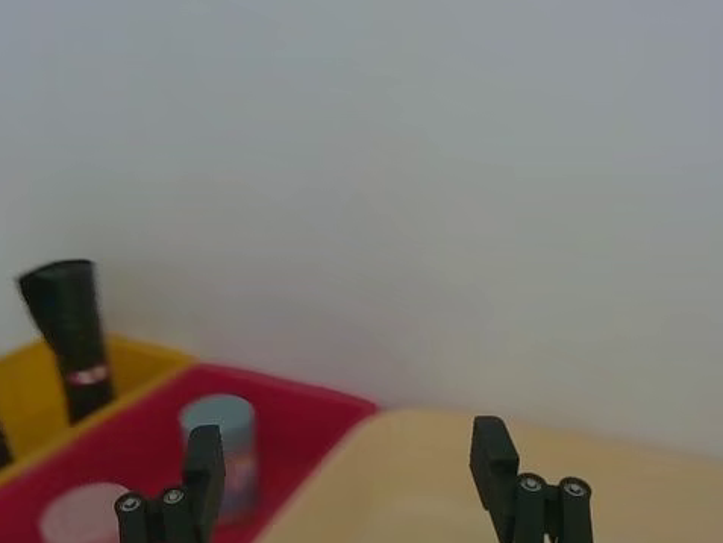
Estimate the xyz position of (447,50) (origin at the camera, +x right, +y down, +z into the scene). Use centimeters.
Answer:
(5.0, -12.9, 36.1)

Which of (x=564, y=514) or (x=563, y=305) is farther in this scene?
(x=563, y=305)

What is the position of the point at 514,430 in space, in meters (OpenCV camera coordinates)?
(0.098, 0.102, 0.385)

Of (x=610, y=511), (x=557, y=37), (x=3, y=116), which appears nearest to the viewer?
(x=557, y=37)

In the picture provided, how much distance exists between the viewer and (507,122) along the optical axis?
14.11 inches

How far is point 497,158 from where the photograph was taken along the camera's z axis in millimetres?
368

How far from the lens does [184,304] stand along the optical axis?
20.65 inches

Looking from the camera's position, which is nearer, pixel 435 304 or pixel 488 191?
pixel 488 191

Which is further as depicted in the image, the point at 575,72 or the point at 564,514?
the point at 575,72

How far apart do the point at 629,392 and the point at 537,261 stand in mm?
99

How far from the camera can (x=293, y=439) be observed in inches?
18.44

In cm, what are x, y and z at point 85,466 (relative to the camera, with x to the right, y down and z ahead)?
(-19.3, 13.6, 39.6)

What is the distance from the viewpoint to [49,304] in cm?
44.5

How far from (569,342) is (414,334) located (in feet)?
0.348

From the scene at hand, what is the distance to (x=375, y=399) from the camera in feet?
1.518

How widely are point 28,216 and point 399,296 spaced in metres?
0.397

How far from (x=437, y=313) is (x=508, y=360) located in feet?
0.189

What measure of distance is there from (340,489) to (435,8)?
29.6 cm

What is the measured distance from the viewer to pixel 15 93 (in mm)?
531

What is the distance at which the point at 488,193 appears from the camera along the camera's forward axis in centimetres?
37.7

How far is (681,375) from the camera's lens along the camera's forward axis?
0.358 metres

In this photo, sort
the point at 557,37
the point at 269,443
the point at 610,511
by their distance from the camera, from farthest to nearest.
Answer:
the point at 269,443
the point at 610,511
the point at 557,37

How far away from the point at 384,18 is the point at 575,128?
132 millimetres
